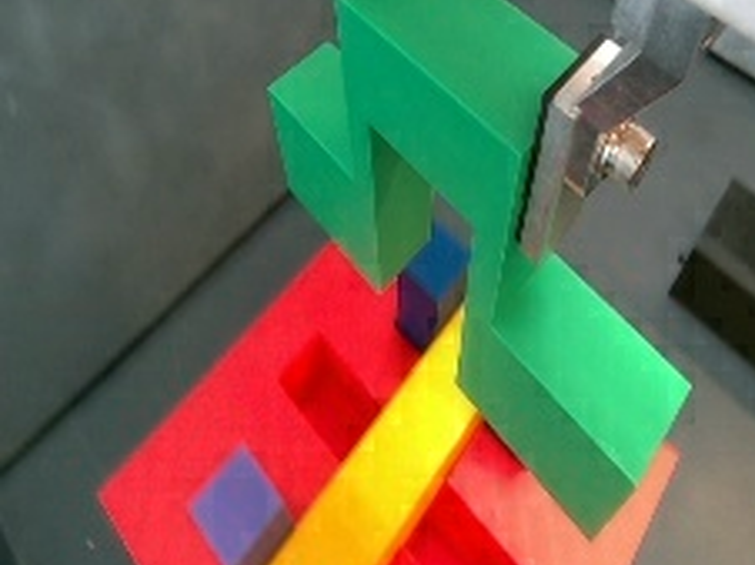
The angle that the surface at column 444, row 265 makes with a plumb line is 87 degrees.
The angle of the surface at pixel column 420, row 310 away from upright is 2 degrees.
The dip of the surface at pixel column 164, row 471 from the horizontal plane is 1 degree.
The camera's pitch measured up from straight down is 32 degrees.
